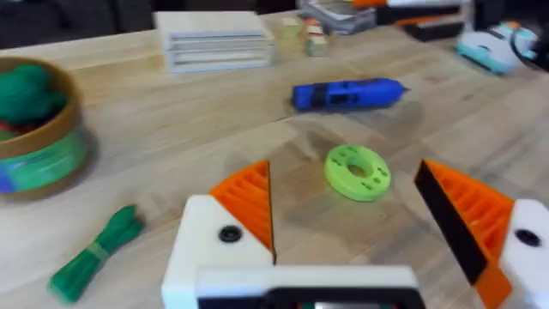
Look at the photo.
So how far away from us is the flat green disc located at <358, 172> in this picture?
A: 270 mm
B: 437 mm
B
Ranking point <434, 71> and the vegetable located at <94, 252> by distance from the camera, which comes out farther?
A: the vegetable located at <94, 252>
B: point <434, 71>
B
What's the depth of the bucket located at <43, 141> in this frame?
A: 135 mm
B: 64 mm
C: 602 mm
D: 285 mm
D
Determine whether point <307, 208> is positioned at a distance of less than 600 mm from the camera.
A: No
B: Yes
B
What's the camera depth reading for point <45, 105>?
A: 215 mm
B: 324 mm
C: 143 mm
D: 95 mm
B
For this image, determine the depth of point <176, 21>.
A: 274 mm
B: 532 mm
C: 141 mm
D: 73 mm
B
